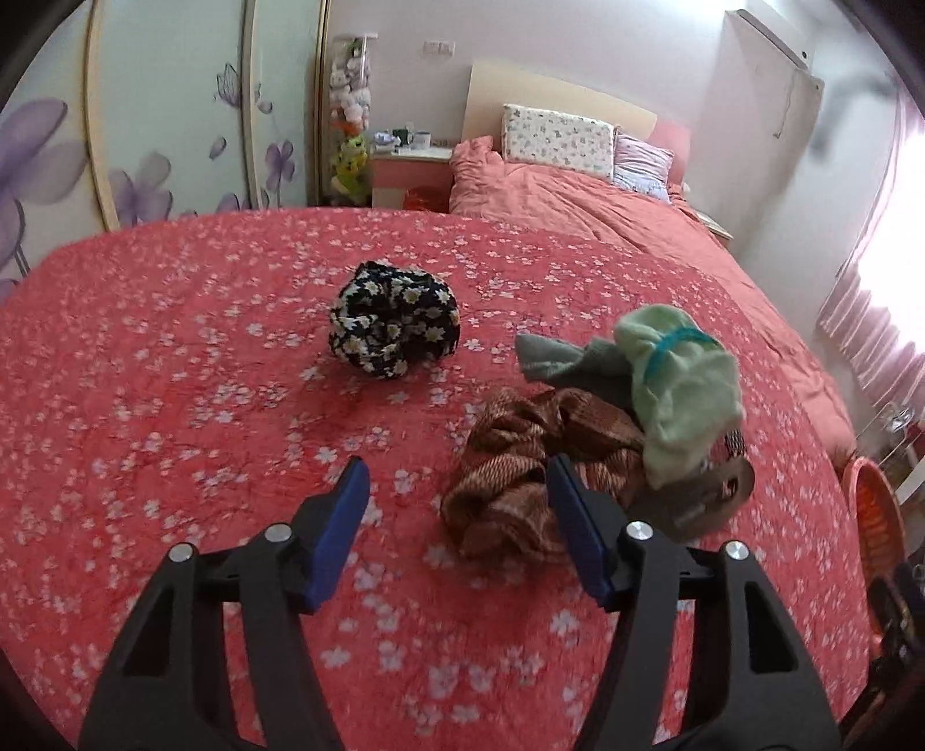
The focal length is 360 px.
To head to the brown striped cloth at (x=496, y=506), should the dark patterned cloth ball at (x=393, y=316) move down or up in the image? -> Down
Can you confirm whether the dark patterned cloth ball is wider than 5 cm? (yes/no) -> Yes
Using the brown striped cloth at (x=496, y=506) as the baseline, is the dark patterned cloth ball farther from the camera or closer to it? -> Farther
